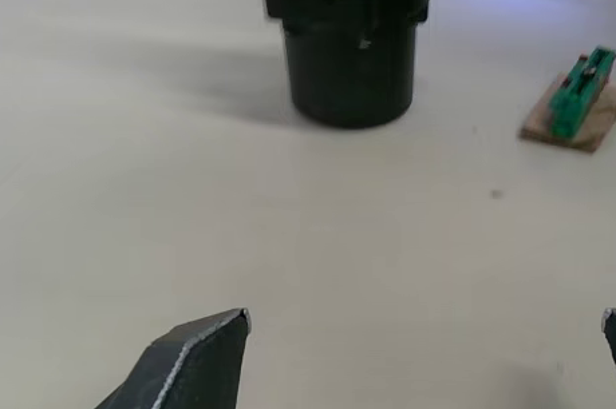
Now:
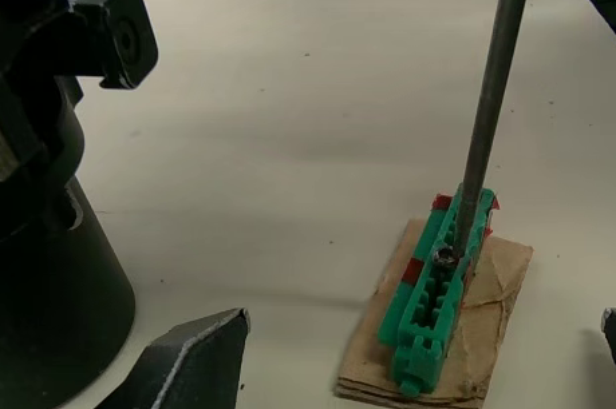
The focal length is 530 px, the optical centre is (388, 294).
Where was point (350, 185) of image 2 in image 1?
[526, 87]
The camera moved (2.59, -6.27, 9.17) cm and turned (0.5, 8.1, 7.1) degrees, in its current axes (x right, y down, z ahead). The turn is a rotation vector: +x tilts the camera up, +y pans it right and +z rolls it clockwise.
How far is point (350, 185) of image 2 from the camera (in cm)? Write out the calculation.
Match in image 1: (526, 87)
Lens distortion: small
Corrected for the turn = (526, 87) rotated by (-0.5, -8.1, -7.1) degrees = (423, 86)
Parallax in y = 86 - 185 = -99 px
Pixels from centre = 86 - 294 = -208 px
Depth = (focal length * move down - pixels from centre * move ahead) / parallax = (530 * (-6.27) - (-208) * 9.17) / (-99) = (-3323.1 - (-1907.36)) / (-99) = -1415.74 / (-99) = 14.3 cm
